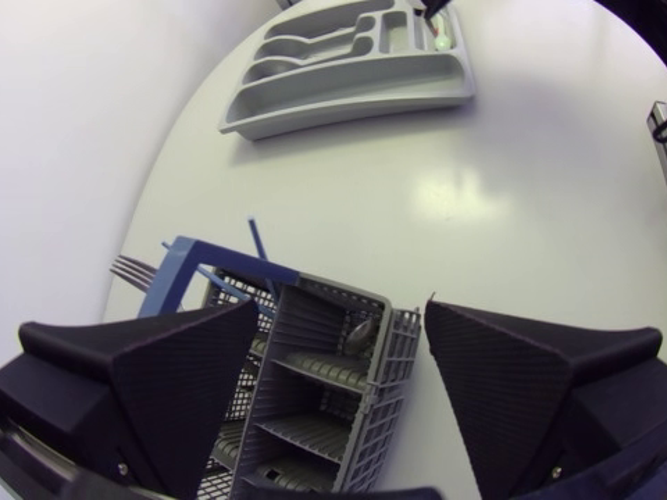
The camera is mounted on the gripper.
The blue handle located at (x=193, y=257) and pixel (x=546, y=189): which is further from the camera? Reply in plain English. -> Comparing how far the blue handle located at (x=193, y=257) and pixel (x=546, y=189) are from the camera, the farther is pixel (x=546, y=189).
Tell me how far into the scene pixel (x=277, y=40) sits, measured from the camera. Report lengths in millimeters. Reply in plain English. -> The camera sees pixel (x=277, y=40) at a depth of 471 millimeters.
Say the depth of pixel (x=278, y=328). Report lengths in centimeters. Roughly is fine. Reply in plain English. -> The depth of pixel (x=278, y=328) is 21 centimeters.
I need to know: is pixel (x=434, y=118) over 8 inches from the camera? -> Yep.
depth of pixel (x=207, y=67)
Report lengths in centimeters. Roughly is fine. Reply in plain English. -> The depth of pixel (x=207, y=67) is 71 centimeters.
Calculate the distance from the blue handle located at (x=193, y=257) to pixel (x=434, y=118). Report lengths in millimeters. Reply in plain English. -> A straight line from the blue handle located at (x=193, y=257) to pixel (x=434, y=118) would be 322 millimeters long.
